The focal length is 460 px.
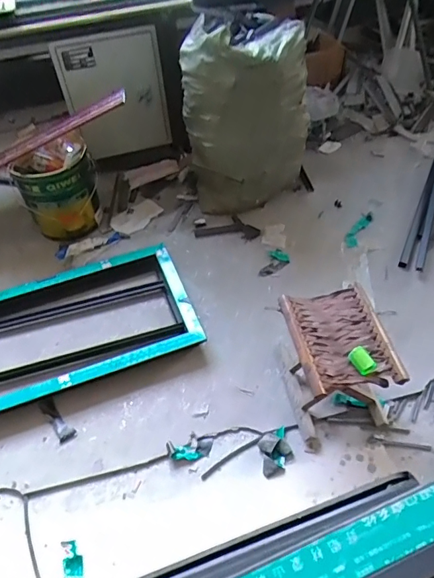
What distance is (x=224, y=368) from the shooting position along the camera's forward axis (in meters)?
1.512

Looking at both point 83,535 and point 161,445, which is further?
point 161,445

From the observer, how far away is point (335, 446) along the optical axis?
131.1cm

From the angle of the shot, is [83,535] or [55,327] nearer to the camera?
[83,535]

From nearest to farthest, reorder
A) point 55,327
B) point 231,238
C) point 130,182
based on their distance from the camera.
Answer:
point 55,327, point 231,238, point 130,182

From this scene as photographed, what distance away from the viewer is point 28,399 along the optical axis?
1.389 m

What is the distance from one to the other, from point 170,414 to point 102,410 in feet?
0.684

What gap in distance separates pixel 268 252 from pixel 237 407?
671 mm

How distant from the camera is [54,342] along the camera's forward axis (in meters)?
1.588

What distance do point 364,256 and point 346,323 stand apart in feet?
1.905

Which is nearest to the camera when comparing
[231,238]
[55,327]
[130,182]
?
[55,327]

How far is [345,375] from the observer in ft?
3.779

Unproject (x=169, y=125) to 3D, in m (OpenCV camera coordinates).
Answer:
(-0.215, -0.731, 2.074)

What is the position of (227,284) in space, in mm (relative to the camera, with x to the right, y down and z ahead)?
(38, -19, 1735)

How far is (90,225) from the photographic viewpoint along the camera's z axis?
1.917m

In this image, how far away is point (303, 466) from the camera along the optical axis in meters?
1.276

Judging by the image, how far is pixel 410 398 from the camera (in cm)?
138.3

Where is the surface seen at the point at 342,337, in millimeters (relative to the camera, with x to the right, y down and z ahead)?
(332, 129, 1226)

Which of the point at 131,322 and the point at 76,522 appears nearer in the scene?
the point at 76,522

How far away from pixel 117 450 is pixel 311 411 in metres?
0.583

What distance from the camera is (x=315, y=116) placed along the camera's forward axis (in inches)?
94.16

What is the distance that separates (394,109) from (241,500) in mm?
1941

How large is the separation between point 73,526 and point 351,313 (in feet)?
3.043
